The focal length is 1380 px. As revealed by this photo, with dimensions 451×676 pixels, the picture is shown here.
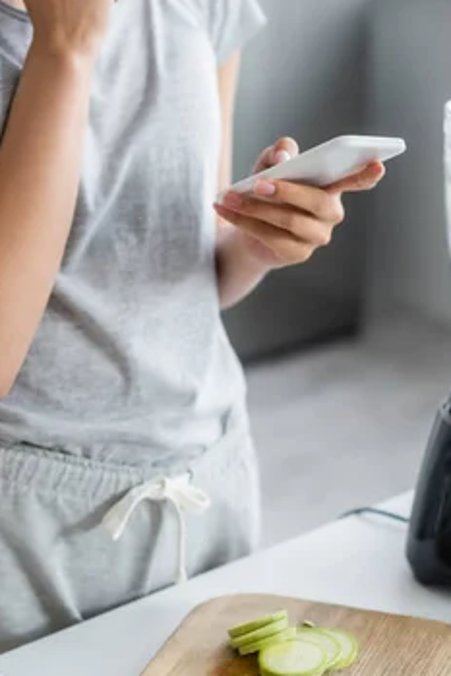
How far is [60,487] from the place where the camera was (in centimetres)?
111

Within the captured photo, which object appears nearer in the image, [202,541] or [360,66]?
[202,541]

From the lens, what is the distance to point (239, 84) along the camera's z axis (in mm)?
3334

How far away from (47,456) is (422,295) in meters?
2.75

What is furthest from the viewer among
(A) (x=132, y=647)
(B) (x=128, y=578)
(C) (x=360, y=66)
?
(C) (x=360, y=66)

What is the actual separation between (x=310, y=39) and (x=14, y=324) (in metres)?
2.63

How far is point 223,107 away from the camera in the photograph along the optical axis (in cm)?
132

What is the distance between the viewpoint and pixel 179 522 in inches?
45.8

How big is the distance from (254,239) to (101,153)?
5.8 inches

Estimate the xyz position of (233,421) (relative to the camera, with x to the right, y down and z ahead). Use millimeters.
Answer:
(7, 75, 1246)

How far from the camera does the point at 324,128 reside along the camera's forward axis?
11.9 ft

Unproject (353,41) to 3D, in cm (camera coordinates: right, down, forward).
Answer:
(33, -77, 363)

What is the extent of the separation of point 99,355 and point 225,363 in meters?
0.15

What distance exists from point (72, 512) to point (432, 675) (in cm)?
34

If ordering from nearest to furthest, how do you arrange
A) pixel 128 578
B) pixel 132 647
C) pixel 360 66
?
pixel 132 647
pixel 128 578
pixel 360 66

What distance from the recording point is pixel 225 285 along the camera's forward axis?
124 centimetres

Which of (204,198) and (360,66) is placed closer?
(204,198)

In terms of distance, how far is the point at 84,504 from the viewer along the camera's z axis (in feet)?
3.67

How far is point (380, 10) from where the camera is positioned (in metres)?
3.68

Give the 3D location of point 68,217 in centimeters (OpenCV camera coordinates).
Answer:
(-12, -9, 102)

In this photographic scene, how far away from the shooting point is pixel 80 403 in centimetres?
112

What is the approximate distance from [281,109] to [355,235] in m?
0.47
